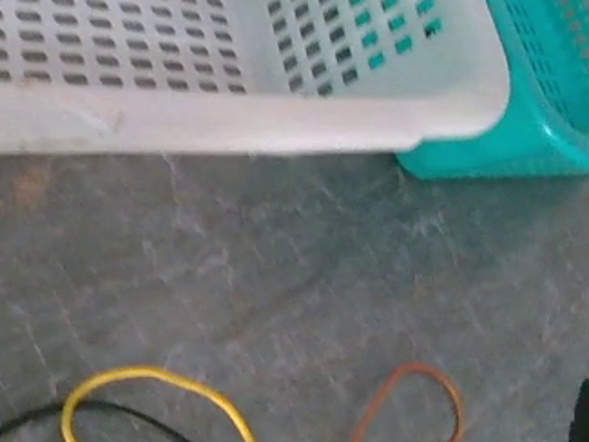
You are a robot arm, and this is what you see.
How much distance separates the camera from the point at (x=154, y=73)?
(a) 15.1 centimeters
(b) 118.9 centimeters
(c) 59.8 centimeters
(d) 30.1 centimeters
d

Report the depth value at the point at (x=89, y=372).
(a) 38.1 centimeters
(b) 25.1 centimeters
b

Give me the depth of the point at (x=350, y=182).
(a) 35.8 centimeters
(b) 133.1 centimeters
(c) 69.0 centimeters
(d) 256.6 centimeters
a

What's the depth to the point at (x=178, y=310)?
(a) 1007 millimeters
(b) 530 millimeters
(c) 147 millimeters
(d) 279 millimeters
d

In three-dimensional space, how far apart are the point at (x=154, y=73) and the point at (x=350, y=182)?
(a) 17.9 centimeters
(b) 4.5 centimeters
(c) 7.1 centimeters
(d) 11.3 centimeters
d

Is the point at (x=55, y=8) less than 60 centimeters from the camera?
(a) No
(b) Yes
b

